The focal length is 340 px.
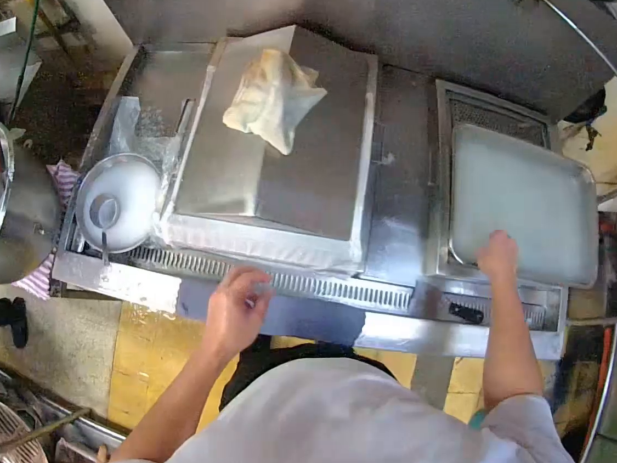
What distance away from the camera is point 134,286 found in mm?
674

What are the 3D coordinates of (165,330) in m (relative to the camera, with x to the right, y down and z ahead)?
(-0.655, 0.455, 1.407)

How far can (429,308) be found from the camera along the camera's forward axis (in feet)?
2.455

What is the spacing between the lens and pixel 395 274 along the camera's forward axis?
0.773 metres

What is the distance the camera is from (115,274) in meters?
0.677

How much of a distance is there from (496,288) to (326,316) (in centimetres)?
35.2

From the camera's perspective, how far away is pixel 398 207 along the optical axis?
2.659 ft

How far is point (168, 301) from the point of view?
2.180 ft

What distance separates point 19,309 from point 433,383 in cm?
229.3

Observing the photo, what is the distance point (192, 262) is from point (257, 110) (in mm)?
368

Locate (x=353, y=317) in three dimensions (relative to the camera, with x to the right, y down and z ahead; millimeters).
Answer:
(97, 181, 693)

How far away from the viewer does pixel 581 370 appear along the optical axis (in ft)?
4.688

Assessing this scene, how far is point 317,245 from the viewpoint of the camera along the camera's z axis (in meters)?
0.650

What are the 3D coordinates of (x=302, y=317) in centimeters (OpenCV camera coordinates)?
(-1.2, 18.0, 69.2)

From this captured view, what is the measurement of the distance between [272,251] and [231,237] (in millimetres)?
87

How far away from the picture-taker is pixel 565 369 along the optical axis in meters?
1.504

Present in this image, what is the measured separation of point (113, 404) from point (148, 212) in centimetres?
124.5

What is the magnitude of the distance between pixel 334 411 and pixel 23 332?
2.034 meters
